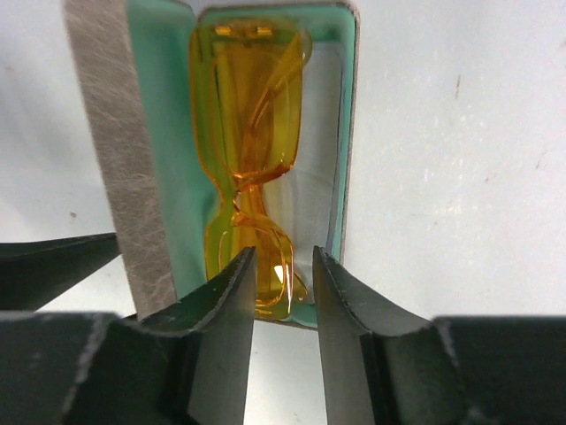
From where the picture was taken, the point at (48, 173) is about 22.0 centimetres away.
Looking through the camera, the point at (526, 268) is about 17.3 centimetres away.
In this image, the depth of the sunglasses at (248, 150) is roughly 16.1 centimetres.
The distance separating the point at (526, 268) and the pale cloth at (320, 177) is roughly 11.5 centimetres.
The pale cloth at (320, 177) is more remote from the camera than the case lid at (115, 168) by 8.2 centimetres.
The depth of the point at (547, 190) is 15.5 centimetres.
